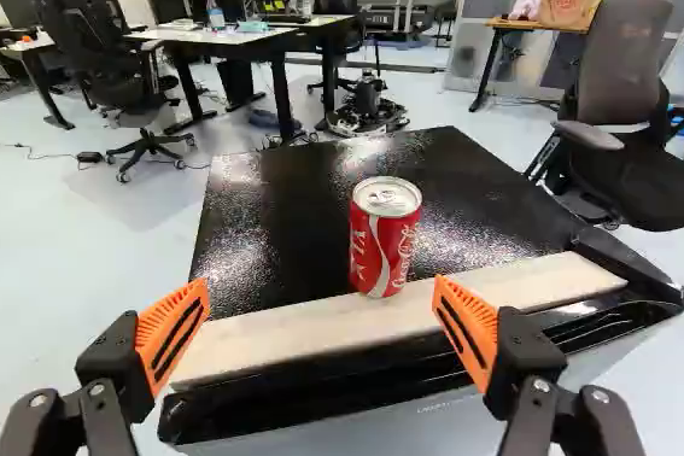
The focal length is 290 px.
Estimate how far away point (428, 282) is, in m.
0.285
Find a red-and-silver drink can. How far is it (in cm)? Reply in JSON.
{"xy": [385, 240], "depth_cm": 22.7}
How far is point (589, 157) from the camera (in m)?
1.076
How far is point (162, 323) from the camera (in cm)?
13.3
